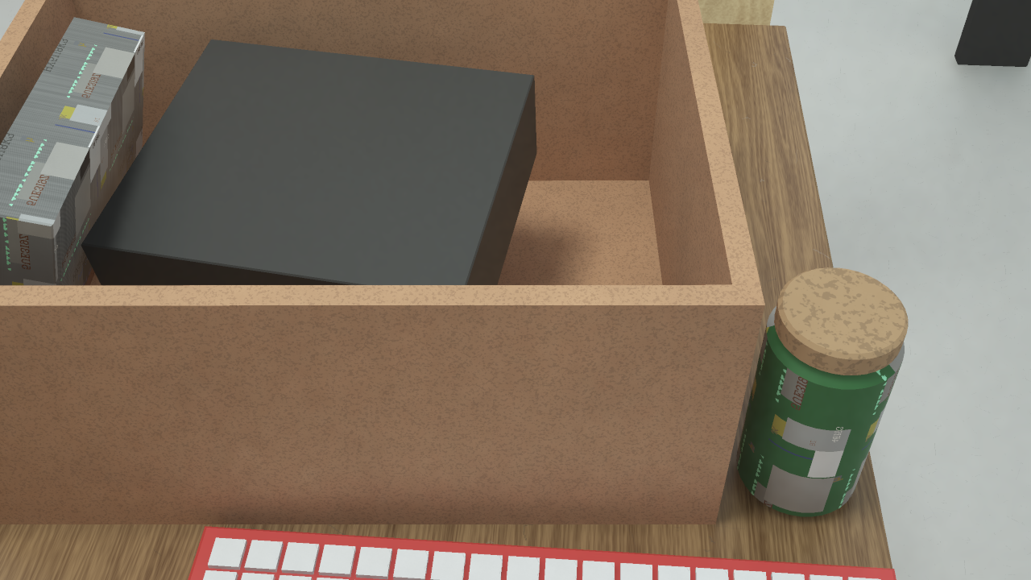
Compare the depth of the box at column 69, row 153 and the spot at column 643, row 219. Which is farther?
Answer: The spot at column 643, row 219
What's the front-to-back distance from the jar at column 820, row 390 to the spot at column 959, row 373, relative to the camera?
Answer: 126.8 centimetres
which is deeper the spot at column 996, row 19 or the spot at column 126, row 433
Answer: The spot at column 996, row 19
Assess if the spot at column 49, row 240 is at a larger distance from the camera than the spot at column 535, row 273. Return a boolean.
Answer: False
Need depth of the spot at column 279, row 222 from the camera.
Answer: 56.6 centimetres
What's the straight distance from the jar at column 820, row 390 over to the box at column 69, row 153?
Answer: 38.0 centimetres
